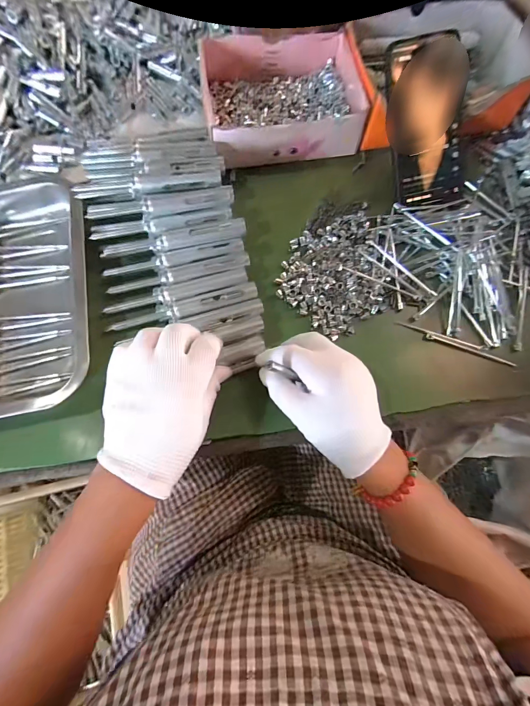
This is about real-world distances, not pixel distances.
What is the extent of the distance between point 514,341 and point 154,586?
490 mm

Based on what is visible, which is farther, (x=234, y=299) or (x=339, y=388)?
(x=234, y=299)

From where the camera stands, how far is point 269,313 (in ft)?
1.120

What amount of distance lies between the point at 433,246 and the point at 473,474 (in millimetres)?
722

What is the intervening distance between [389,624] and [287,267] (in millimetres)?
303

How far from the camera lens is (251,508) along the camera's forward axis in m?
0.412

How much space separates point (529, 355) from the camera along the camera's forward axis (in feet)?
1.026

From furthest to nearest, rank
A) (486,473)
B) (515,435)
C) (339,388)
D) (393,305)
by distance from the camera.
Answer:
(486,473) → (515,435) → (393,305) → (339,388)

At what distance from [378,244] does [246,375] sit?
0.207m

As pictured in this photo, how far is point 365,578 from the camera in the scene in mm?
216

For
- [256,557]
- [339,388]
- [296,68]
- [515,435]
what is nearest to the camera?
[339,388]

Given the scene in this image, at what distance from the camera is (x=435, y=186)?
0.348m

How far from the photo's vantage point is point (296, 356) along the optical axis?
25.9 cm

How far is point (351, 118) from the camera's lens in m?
0.334

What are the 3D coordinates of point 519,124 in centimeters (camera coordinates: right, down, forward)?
(31.1, -28.0, 37.9)

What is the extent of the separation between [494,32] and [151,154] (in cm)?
44.8

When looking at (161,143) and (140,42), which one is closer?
(161,143)

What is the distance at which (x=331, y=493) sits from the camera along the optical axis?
0.413 meters

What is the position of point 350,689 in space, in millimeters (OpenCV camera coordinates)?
(42, 164, 151)

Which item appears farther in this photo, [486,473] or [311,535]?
[486,473]

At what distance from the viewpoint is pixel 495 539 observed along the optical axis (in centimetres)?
56.8

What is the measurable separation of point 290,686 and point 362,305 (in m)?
0.293

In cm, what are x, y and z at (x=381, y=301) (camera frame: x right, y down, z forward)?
(12.3, -5.5, 33.0)
